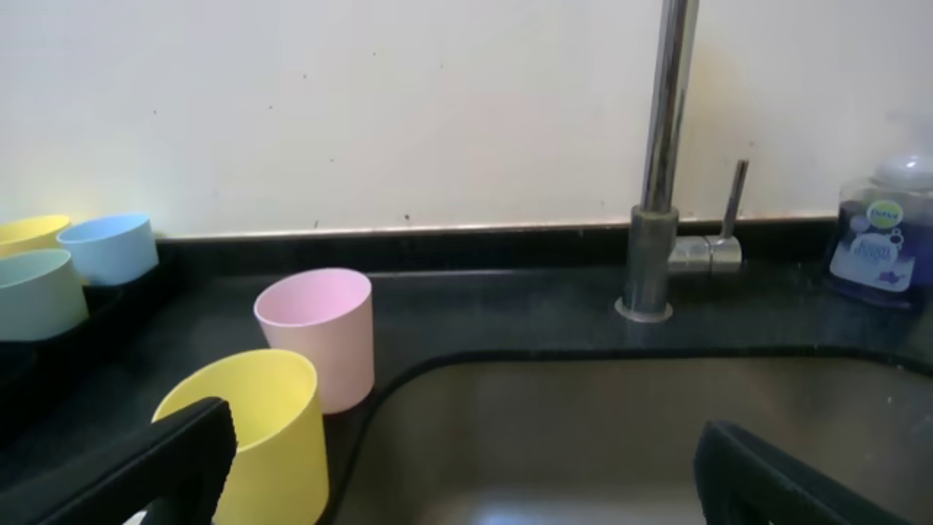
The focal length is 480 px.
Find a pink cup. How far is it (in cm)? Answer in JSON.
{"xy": [317, 334], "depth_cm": 28.8}
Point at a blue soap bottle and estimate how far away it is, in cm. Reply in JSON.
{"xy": [887, 232], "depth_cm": 39.8}
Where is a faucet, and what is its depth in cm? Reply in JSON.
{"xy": [664, 161], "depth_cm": 36.1}
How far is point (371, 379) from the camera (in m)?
0.347
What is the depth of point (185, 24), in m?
0.428
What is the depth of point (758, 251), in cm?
49.2
